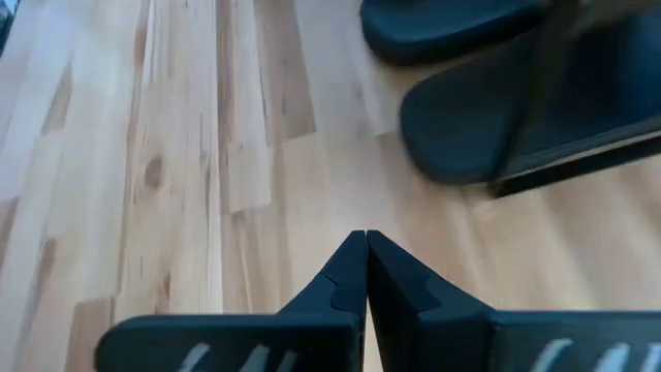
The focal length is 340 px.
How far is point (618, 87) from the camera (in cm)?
19.8
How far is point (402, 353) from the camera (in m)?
0.067
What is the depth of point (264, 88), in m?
0.301
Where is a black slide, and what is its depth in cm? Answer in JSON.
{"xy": [420, 31], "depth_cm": 24.7}
